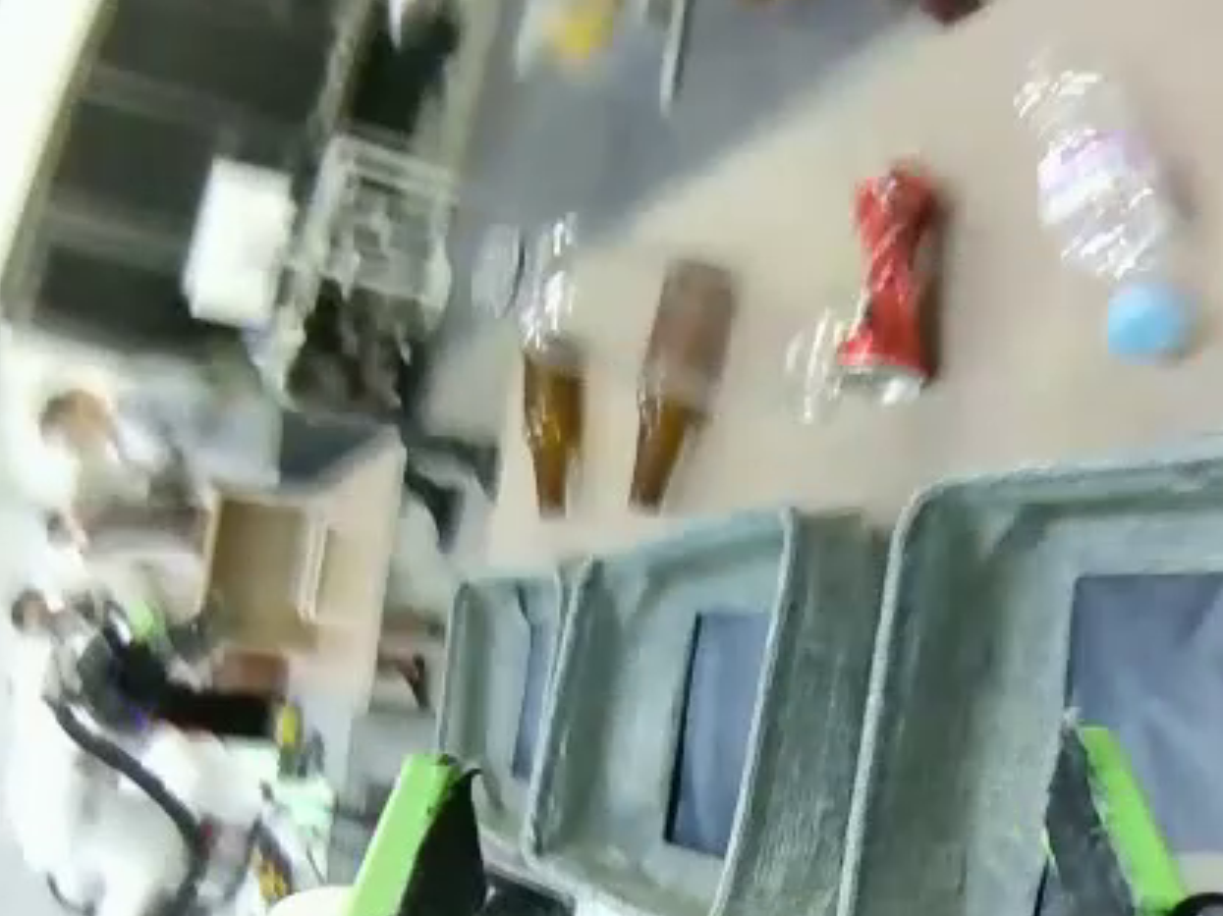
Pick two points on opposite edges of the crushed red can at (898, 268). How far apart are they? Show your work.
Real size ≈ 13.9 cm
Endpoints: (881, 402), (912, 166)
Size in pixels = √((912 − 881)² + (402 − 166)²) = 238 px
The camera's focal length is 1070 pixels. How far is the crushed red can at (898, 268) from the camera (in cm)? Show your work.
Distance from the camera = focal length × real size / size in pixels = 1070 × 13.9 / 238 = 62.5 cm
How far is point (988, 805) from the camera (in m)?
0.462
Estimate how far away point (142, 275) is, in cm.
486.9
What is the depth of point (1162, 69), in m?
0.480
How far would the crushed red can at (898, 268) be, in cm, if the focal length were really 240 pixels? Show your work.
Distance from the camera = focal length × real size / size in pixels = 240 × 13.9 / 238 = 14.0 cm
